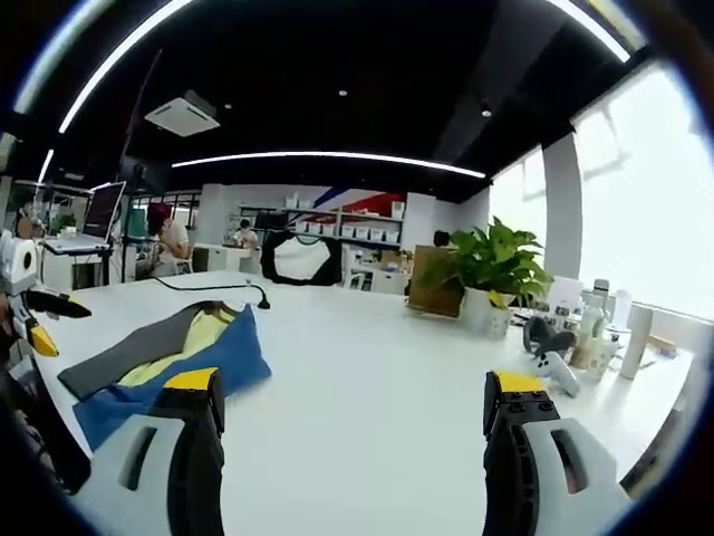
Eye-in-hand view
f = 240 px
**Question:** What depth does the camera see the spot at pixel (476, 180) at?
**Answer:** 4.04 metres

**Question:** What's the camera depth reading for the spot at pixel (227, 183)?
**Answer:** 5.56 metres

**Question:** Depth check: which is nearer the camera, the spot at pixel (358, 257) or the spot at pixel (321, 317)?
**Answer:** the spot at pixel (321, 317)

**Question:** Tell me the distance from the viewpoint to the spot at pixel (550, 193).
**Answer:** 1.93 metres

**Question:** Give me the depth of the spot at pixel (510, 280).
**Answer:** 0.59 metres

**Question:** Using depth, how far is the spot at pixel (358, 257) from the spot at pixel (321, 317)?
**Answer:** 2.74 metres

**Question:** Please tell me the depth of the spot at pixel (367, 268) as seen from the camera.
**Answer:** 3.25 metres

